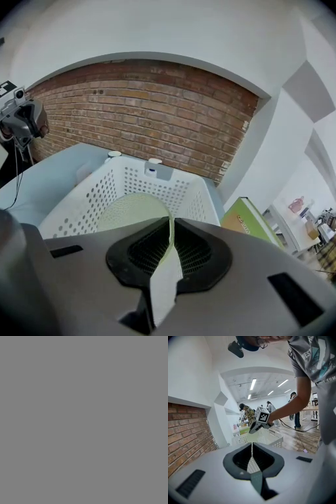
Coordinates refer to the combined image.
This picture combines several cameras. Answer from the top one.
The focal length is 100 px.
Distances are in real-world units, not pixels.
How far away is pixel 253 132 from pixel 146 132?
0.696 meters

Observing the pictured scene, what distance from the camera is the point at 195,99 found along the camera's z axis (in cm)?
51.2

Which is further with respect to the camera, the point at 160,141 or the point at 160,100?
the point at 160,141

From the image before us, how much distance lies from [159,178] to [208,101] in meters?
0.557

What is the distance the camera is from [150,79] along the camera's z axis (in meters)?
0.489

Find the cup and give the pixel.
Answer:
[131, 209]

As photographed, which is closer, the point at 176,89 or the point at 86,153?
the point at 176,89

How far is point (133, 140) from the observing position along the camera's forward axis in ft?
2.267

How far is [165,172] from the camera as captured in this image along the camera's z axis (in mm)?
265

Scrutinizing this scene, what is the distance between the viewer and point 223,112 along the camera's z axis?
51.4 centimetres

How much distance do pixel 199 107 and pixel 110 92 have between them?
626mm

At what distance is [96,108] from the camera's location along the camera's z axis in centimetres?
60.9

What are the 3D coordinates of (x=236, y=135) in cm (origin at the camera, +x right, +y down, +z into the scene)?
(45.6, -22.4, 55.8)

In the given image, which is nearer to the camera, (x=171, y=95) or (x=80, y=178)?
(x=80, y=178)

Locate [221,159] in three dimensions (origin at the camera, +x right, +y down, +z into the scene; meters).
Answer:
(0.383, -0.064, 0.651)

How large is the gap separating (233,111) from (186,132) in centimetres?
34.3

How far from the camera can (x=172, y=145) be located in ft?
2.185

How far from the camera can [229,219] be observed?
0.580 ft
